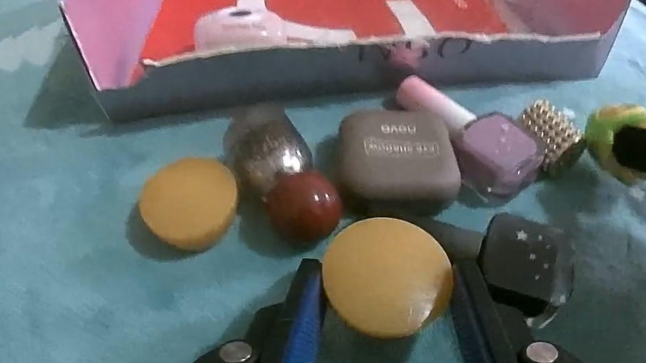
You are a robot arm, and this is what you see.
[request] Does the gold studded cylinder located at (565,144) miss out on being the more distant of it and the yellow disc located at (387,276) from the lens?
[reply] No.
[request] If the arm on the image's right takes whichever of the two is further right, which does it take, the gold studded cylinder located at (565,144) or the yellow disc?
[reply] The gold studded cylinder.
[request] After swapping the positions of the gold studded cylinder located at (565,144) and the yellow disc in an editor, which side of the gold studded cylinder located at (565,144) is the yellow disc on, right or left?
[reply] Right.
